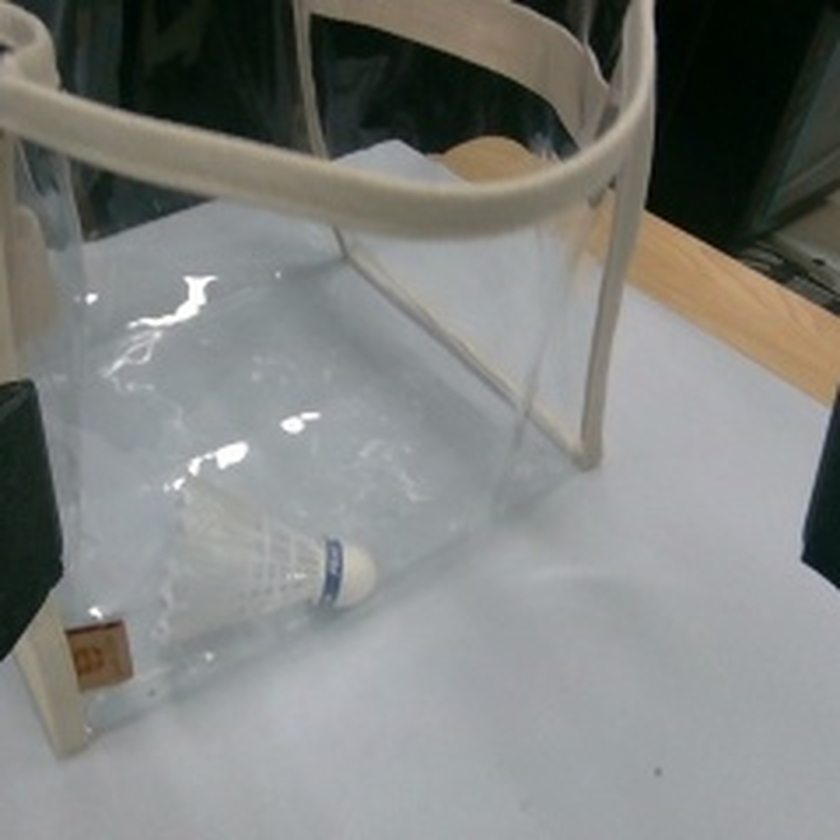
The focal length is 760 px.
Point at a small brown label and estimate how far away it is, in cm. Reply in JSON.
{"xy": [96, 638], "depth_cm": 23.5}
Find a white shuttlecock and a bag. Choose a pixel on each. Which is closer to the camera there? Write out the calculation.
White shuttlecock: at (250, 568), depth ≈ 30.1 cm
Bag: at (369, 341), depth ≈ 41.0 cm
Compare the depths: 30.1 < 41.0
Closer: white shuttlecock
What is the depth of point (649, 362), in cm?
39.6
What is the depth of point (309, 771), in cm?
25.7
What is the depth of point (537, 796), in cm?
25.1
